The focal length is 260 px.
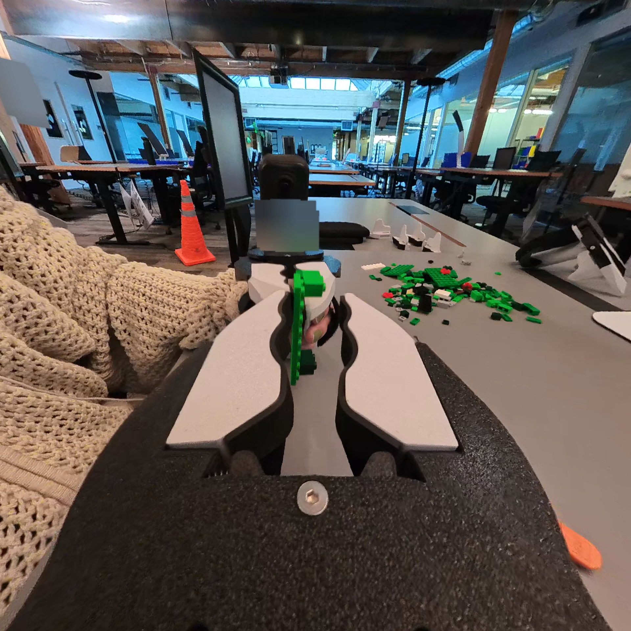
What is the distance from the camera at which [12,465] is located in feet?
0.592

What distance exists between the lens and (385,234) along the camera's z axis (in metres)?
0.825

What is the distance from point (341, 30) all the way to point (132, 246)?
4144 millimetres

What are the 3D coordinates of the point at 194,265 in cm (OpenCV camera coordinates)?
(-113.9, -47.3, 248.2)

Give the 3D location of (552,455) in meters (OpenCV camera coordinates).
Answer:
(0.178, 0.106, 0.199)

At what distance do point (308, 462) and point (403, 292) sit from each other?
0.998 feet

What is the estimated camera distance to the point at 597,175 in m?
3.878

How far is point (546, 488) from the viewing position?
179 millimetres

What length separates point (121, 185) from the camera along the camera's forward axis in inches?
108.89

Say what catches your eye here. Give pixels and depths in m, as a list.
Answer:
- bright green brick [312, 281]: 0.137 m
- dark green brick [307, 363]: 0.160 m

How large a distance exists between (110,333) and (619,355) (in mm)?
610

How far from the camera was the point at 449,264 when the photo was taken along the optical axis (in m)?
0.556

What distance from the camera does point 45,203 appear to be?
12.347 ft

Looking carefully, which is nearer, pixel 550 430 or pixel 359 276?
pixel 550 430

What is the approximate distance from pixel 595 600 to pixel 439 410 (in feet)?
0.564

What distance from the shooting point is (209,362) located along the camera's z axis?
84 millimetres

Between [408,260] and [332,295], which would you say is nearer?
[332,295]

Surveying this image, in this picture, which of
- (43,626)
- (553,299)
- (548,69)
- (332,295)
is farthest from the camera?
(548,69)
